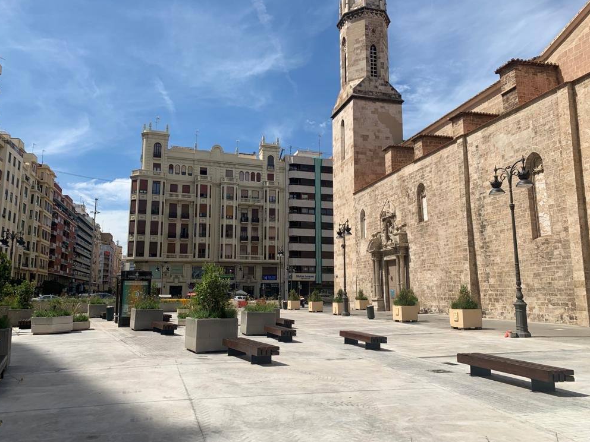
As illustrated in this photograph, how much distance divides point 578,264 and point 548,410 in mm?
13650

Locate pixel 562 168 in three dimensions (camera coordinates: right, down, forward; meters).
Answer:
(11.08, -2.18, 17.73)

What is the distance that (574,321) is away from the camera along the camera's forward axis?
16.9 meters

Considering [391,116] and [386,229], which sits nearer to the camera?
[386,229]

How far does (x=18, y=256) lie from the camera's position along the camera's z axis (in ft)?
194

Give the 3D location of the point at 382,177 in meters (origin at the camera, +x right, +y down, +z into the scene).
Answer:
(6.73, -3.36, 32.99)

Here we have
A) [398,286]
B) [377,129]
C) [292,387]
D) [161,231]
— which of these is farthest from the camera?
[161,231]

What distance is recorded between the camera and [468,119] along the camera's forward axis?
24.6m

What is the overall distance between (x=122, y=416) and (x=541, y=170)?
64.4 ft

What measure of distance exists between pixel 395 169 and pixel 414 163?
15.1ft

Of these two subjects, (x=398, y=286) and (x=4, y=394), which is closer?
(x=4, y=394)

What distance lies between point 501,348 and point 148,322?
1201 centimetres

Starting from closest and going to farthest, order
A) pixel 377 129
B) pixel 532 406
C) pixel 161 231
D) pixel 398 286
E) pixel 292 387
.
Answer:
pixel 532 406 < pixel 292 387 < pixel 398 286 < pixel 377 129 < pixel 161 231

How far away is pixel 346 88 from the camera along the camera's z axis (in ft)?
131

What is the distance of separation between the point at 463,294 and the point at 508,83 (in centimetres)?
1205

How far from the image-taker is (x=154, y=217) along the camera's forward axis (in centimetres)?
6012

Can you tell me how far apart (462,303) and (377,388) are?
11397mm

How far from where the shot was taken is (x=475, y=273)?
74.5 feet

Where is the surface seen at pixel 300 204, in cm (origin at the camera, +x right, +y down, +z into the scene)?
(90, -271, 6863)

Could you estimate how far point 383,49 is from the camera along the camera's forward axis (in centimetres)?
3969

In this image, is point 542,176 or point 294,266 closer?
point 542,176

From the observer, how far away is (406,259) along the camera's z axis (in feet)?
97.1

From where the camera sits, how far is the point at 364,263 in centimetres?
3568
